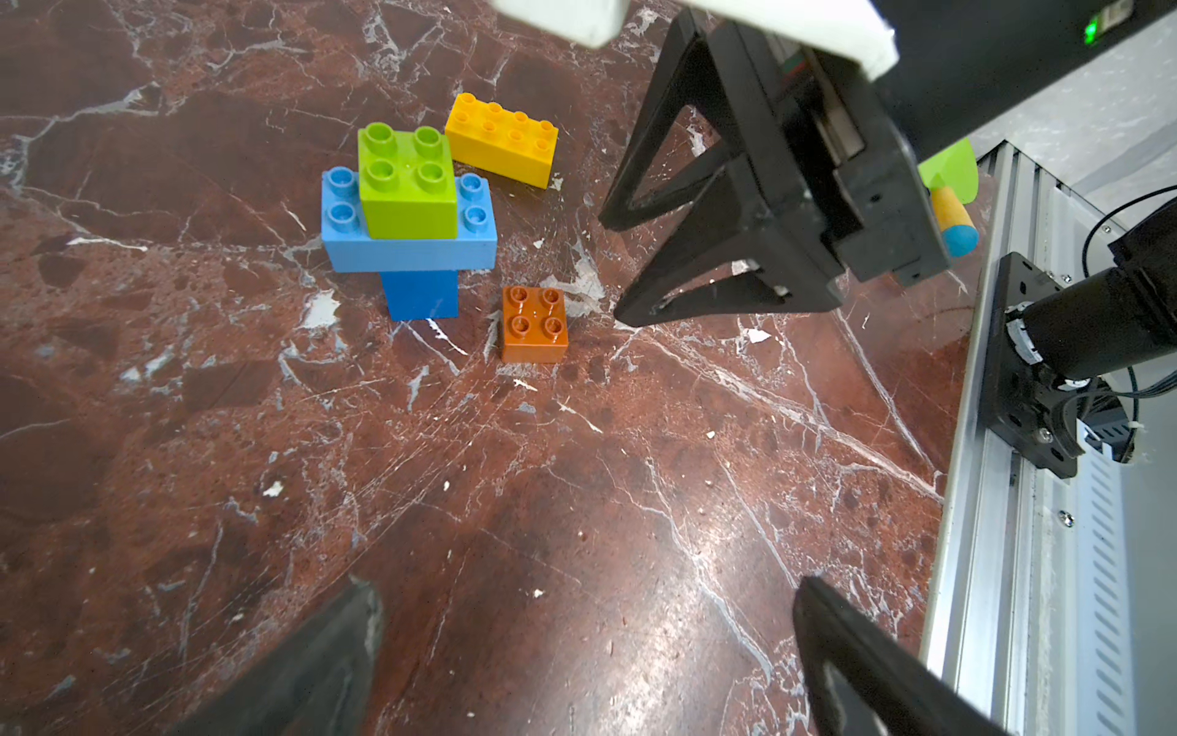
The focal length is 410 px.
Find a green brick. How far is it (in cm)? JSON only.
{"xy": [407, 183], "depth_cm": 14.6}
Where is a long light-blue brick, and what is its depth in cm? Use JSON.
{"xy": [407, 251], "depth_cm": 16.5}
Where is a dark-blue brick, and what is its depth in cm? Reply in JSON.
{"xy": [420, 294], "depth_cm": 19.4}
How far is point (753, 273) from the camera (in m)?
0.154
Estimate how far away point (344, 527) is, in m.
0.167
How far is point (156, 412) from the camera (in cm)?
16.4
